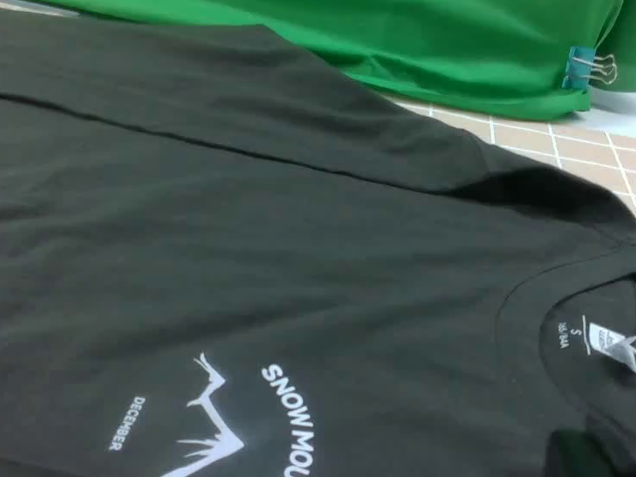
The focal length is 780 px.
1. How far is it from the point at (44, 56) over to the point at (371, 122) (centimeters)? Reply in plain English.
The point at (371, 122) lies at a distance from the point at (44, 56) of about 22.0cm.
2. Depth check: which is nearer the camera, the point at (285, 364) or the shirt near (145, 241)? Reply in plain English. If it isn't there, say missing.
Between the point at (285, 364) and the shirt near (145, 241), the one more in the foreground is the point at (285, 364).
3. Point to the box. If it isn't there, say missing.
missing
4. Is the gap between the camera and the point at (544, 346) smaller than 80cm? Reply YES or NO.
YES
